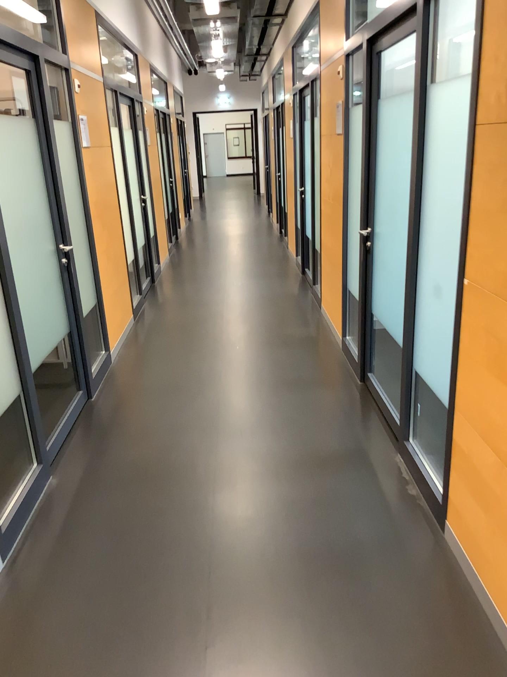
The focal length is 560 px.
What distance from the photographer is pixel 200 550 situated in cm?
228

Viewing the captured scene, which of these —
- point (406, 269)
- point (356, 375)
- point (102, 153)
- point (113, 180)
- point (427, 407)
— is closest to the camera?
point (406, 269)

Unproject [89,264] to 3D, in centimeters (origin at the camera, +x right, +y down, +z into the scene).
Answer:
(-114, -47, 394)

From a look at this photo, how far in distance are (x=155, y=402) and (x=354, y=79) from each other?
2464 millimetres

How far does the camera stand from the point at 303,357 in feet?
13.9

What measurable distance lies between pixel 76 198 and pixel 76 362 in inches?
41.3

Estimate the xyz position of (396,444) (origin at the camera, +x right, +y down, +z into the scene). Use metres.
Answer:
(0.76, 0.60, 2.96)

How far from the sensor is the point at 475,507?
6.48 ft

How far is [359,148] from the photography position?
3.79 meters

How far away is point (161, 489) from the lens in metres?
2.70

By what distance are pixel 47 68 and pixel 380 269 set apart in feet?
8.48

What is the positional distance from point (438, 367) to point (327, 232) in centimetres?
251

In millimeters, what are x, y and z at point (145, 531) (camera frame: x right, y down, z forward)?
(-460, 860, 2410)

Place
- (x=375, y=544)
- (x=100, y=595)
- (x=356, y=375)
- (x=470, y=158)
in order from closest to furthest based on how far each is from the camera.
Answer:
(x=470, y=158)
(x=100, y=595)
(x=375, y=544)
(x=356, y=375)

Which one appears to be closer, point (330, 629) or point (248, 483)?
point (330, 629)

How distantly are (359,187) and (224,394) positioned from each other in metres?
1.67

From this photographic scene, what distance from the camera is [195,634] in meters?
1.89

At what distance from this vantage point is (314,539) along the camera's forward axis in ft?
7.56

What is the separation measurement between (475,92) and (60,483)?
2.44 meters

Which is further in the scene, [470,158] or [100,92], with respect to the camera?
[100,92]

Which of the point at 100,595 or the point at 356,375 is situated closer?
the point at 100,595

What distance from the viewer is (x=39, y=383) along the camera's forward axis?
3.63 m

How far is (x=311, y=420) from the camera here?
329cm
